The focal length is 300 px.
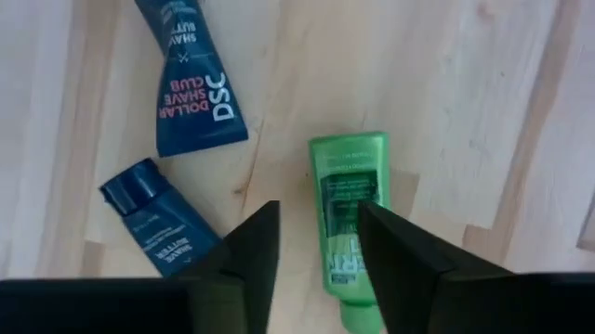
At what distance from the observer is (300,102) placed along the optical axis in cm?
16.1

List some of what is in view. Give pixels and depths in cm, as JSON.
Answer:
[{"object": "small dark blue tube", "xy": [159, 223], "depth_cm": 15.0}, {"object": "wooden table", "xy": [465, 111], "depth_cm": 15.5}, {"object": "green tube", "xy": [350, 223], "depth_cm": 13.7}, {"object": "dark blue sachet", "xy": [191, 88], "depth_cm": 14.7}]

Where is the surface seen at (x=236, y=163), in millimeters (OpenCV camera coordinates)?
(-32, -1, 166)

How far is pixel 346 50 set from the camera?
0.157 m

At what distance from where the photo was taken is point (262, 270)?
7.3 centimetres

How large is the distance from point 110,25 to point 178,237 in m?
0.121

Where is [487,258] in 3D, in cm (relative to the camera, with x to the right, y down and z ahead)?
(10.2, 4.9, 16.0)

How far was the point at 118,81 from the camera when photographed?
0.546 ft

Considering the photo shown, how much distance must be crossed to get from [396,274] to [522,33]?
14.6 cm

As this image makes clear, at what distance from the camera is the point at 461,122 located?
156 mm

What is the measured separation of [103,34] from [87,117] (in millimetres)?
46

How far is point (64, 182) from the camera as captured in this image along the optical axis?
0.569 feet

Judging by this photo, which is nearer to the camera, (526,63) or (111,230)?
(526,63)

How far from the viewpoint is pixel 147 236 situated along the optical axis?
0.151m

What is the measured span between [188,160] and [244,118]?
0.039 metres

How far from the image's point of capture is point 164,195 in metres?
0.153
